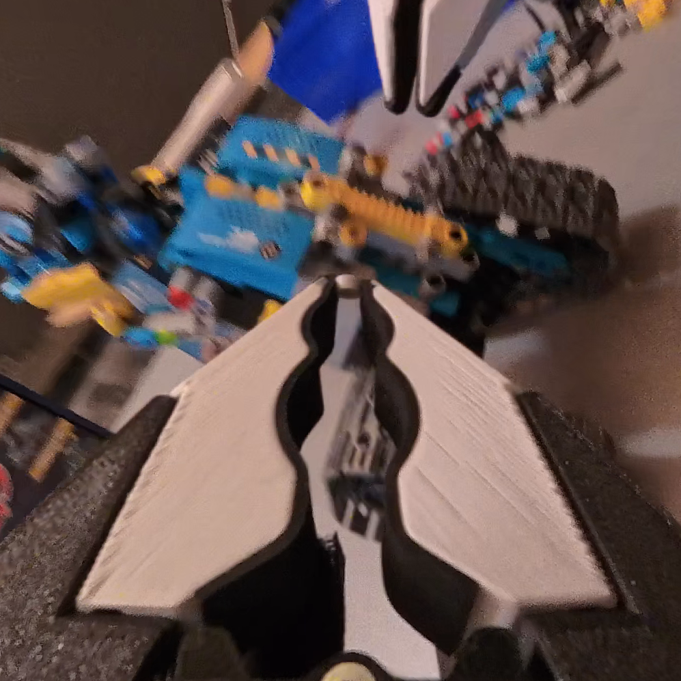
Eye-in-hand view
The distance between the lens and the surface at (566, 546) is 69 mm.
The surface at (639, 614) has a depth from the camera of 62 mm.
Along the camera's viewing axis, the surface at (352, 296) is 142 mm out.
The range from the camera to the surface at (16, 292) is 221 mm.
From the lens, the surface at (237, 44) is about 487 mm away.
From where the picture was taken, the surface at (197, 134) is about 461 mm away.
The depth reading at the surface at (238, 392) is 95 mm.
